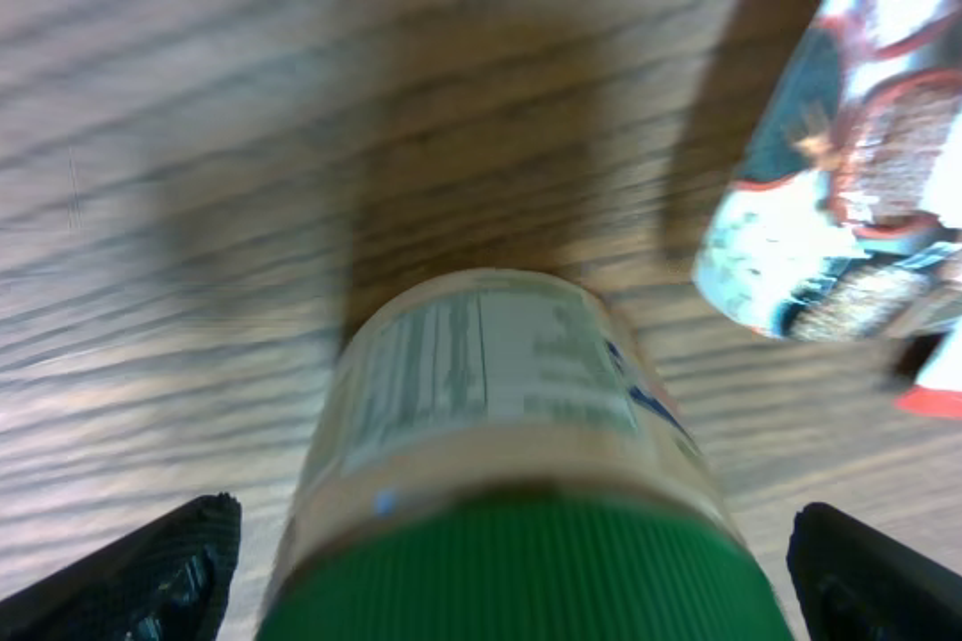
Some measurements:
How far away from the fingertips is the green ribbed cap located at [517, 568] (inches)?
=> About 1.7 in.
